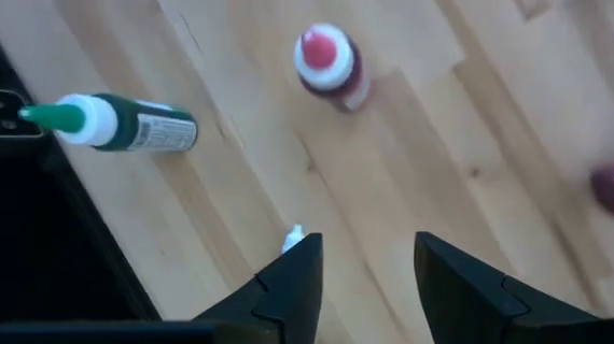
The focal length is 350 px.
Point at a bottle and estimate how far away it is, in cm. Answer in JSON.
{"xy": [106, 122], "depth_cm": 19.4}
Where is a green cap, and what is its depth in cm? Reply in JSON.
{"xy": [58, 117], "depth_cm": 17.6}
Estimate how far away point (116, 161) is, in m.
0.29
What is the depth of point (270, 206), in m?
0.28
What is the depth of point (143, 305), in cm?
30.0
